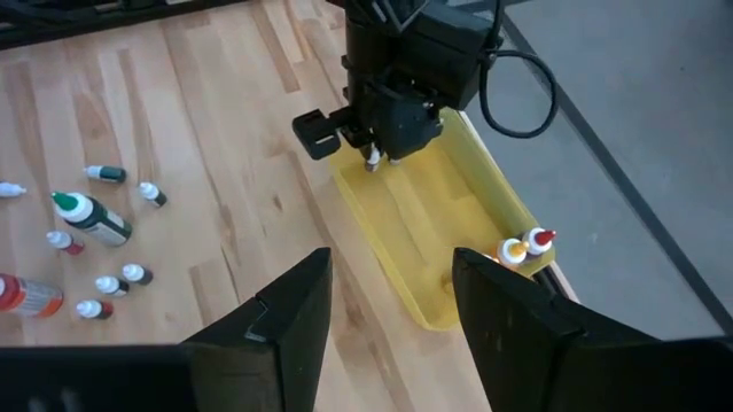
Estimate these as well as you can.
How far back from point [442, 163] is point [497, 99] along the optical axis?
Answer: about 116.4 cm
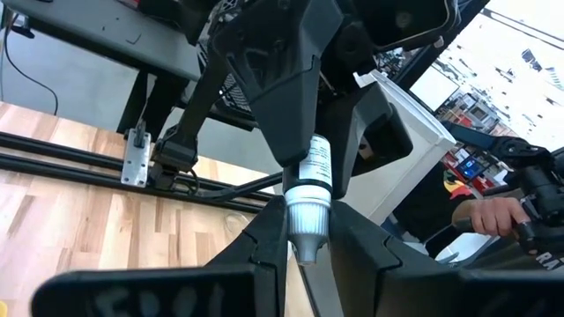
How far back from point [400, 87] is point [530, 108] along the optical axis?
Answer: about 232.8 cm
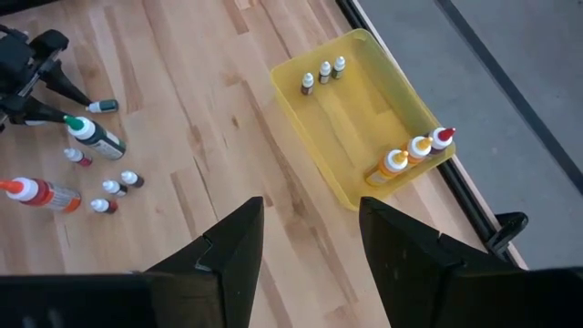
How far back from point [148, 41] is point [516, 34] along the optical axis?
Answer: about 112.1 cm
